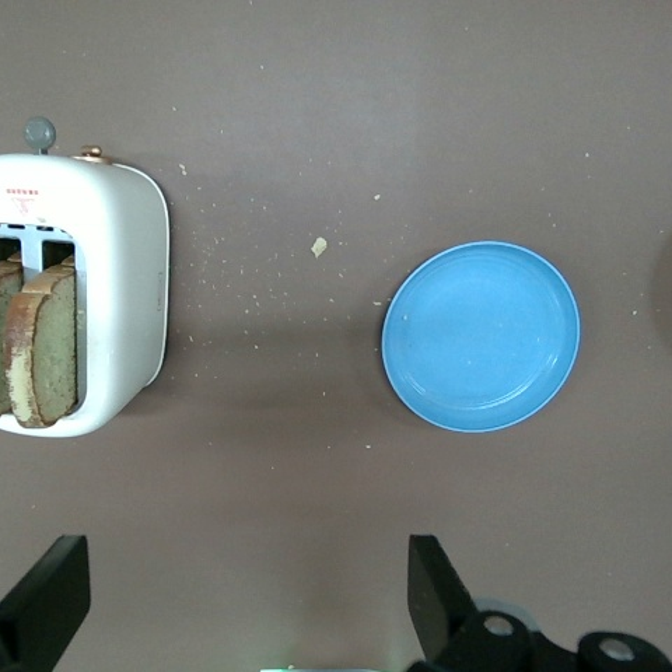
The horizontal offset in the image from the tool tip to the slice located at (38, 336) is 6.0 in left.
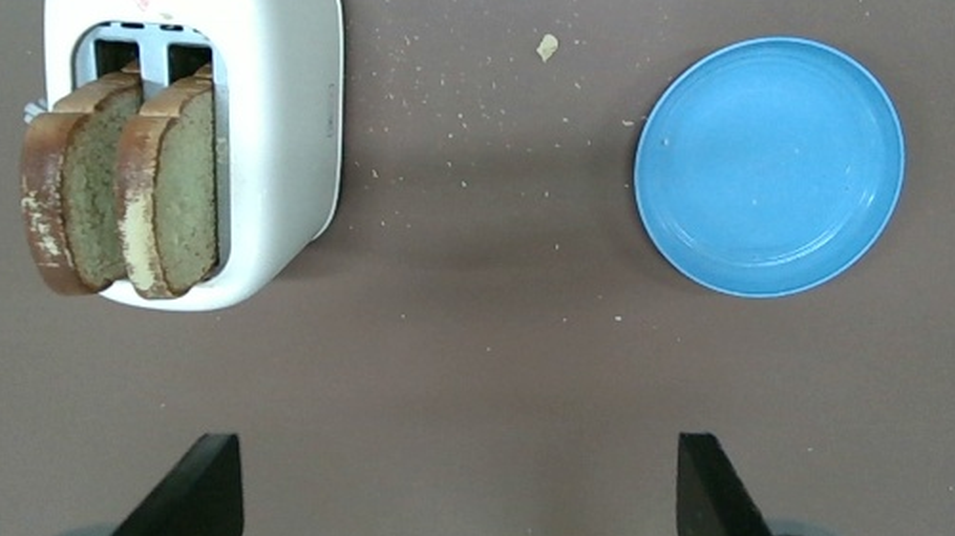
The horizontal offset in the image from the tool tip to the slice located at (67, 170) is 7.9 in left.
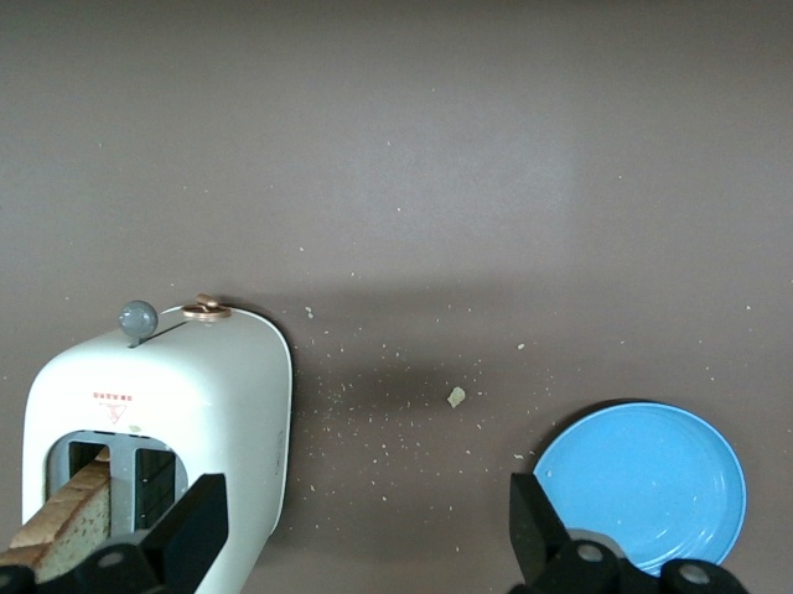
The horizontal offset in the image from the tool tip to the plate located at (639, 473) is 9.2 in right.
